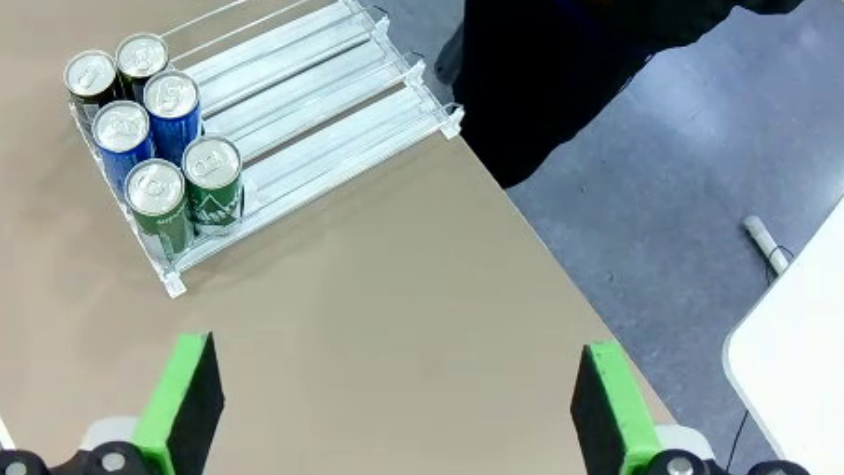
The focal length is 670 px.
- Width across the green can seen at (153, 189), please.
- 4.5 cm
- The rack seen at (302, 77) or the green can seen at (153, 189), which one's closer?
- The green can
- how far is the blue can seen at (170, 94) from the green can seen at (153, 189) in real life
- 9.4 cm
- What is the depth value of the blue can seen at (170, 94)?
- 58.4 cm
